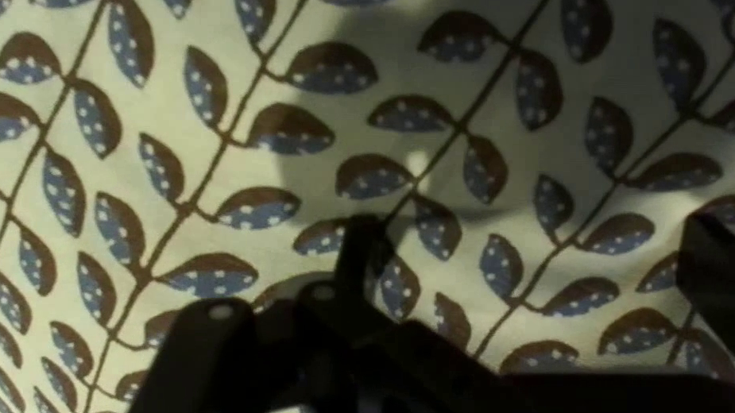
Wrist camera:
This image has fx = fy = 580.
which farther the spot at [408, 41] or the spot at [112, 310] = the spot at [112, 310]
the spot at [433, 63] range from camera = 0.14 m
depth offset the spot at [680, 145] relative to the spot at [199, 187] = -0.02 m
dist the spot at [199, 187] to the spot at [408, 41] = 0.07 m
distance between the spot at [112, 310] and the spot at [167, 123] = 0.07 m
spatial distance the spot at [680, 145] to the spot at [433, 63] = 0.06 m
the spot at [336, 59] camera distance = 0.14 m
